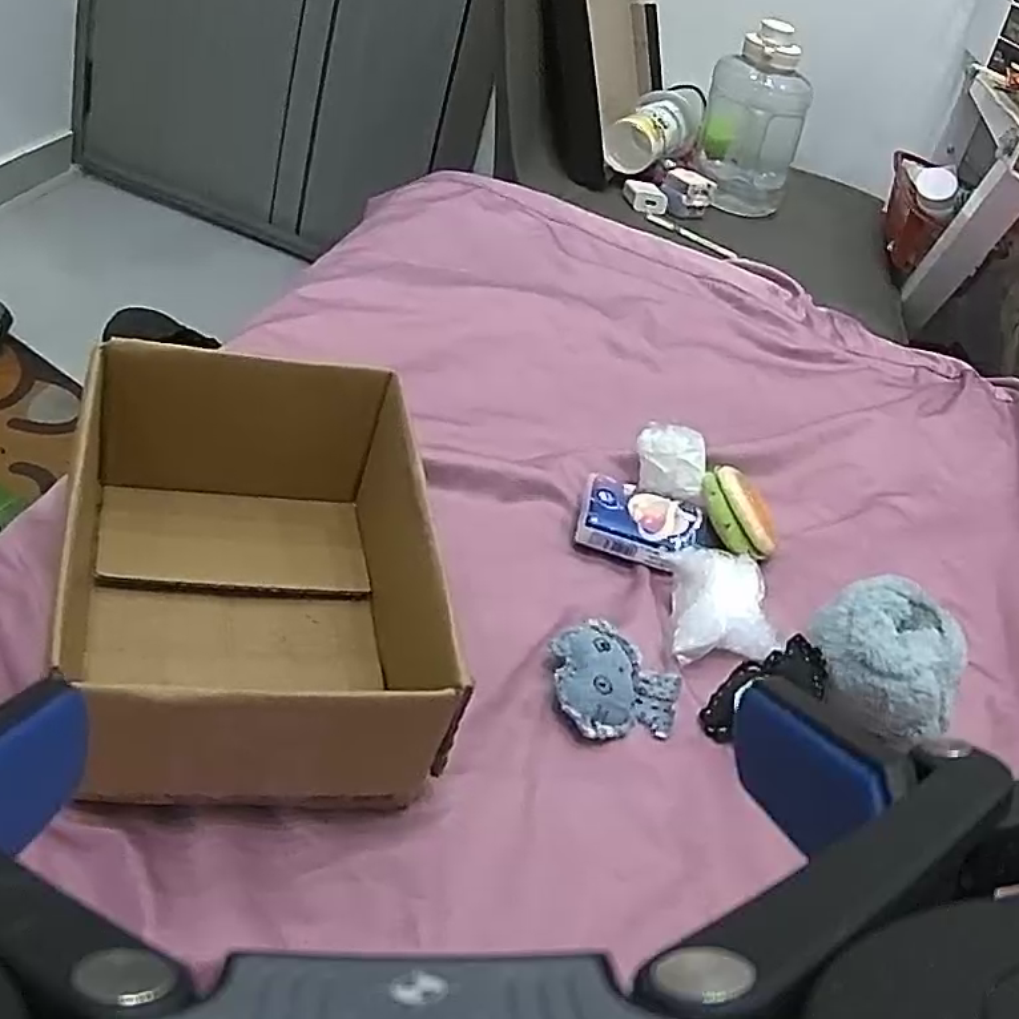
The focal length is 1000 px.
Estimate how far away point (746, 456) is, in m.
0.65
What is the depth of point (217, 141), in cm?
166.2
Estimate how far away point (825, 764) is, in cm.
10.5
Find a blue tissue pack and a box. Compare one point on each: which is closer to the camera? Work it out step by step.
Blue tissue pack: at (628, 522), depth ≈ 56.8 cm
Box: at (252, 595), depth ≈ 50.2 cm
Comparison: 50.2 < 56.8
Closer to the camera: box
